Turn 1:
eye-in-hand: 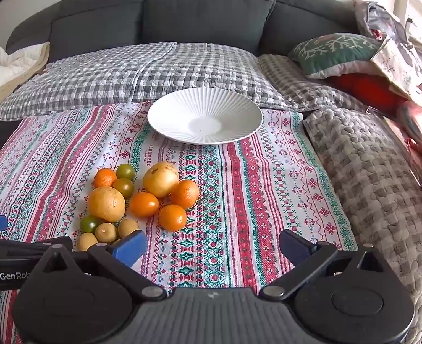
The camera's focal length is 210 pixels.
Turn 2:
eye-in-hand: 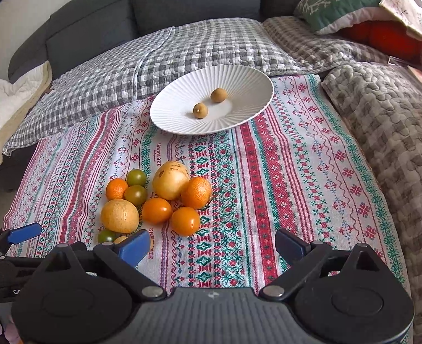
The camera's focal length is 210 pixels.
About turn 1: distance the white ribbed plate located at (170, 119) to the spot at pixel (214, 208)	20.3 cm
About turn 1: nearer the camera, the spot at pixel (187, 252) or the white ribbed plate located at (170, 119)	the spot at pixel (187, 252)
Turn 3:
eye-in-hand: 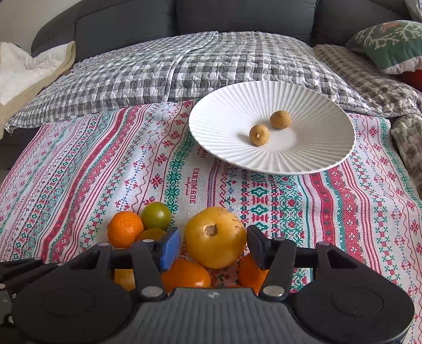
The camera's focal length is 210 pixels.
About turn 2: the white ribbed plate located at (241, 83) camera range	35.4 cm
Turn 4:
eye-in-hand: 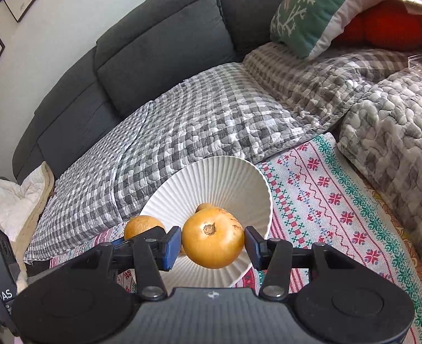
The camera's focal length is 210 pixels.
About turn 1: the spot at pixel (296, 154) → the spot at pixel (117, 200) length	30.3 cm
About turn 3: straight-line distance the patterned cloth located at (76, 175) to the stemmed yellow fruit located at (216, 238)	23.2 cm
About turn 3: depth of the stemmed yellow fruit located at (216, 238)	14.4 cm
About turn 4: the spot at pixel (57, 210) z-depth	49.8 cm
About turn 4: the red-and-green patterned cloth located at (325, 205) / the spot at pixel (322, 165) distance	5.5 cm
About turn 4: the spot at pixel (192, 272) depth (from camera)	21.9 cm
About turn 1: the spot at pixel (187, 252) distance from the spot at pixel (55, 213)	20.5 cm
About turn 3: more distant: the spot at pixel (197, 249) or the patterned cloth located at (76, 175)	the patterned cloth located at (76, 175)
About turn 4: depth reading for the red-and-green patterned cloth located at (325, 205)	20.3 cm
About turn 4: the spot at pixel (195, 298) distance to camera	5.2 cm
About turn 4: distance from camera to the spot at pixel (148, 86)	70.9 cm
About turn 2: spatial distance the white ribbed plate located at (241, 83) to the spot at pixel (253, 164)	17.7 cm
